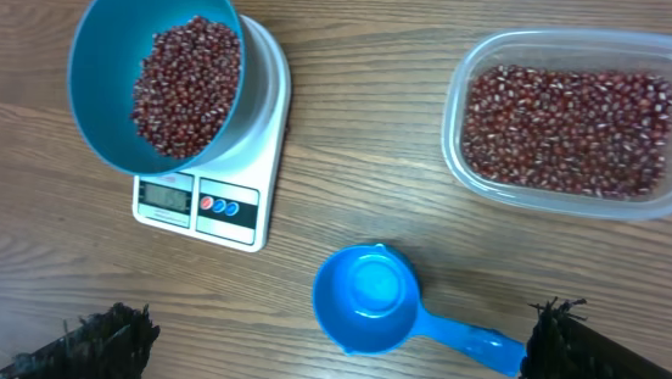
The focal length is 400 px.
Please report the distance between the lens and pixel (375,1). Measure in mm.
360 mm

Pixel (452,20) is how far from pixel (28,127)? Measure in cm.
50.4 cm

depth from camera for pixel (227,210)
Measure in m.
0.383 m

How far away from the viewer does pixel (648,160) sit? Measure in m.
0.260 m

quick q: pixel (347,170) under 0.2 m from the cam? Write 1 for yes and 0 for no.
0

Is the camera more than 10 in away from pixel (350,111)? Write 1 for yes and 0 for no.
1

